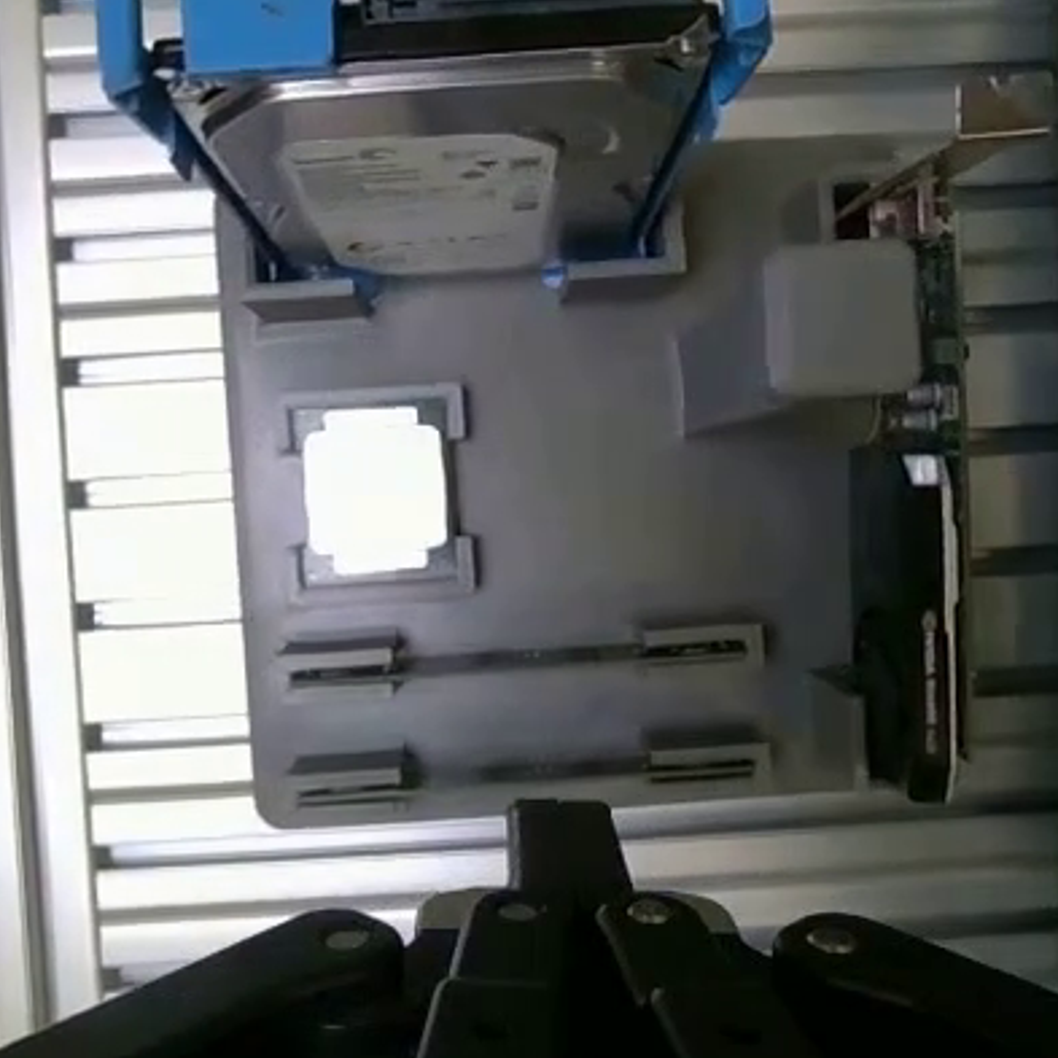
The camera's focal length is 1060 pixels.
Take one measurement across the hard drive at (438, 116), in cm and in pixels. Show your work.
Real span ≈ 11.1 cm
Opposite edges: (153, 132), (728, 100)
Span in pixels = √((728 - 153)² + (132 - 100)²) = 576 px
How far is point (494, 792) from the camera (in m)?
0.335
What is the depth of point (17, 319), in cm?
34.6
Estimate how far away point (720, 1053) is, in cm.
7.9
